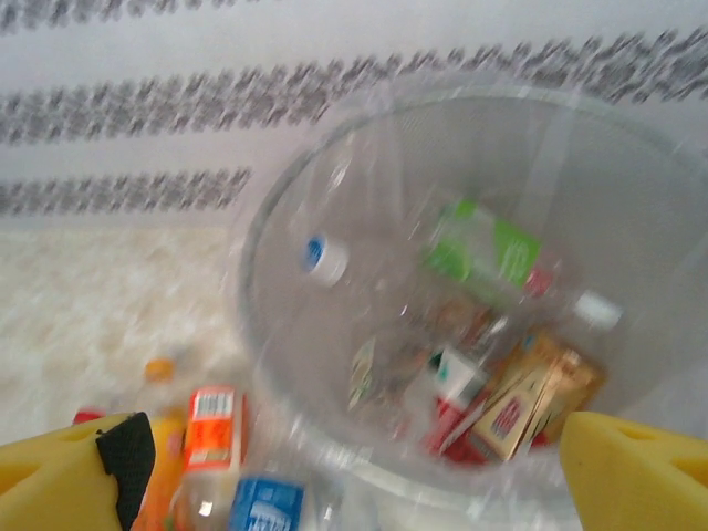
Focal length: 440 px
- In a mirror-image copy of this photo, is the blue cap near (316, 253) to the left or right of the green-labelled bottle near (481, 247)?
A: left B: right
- B
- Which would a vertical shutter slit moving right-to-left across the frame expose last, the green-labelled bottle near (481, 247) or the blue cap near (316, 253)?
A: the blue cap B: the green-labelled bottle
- A
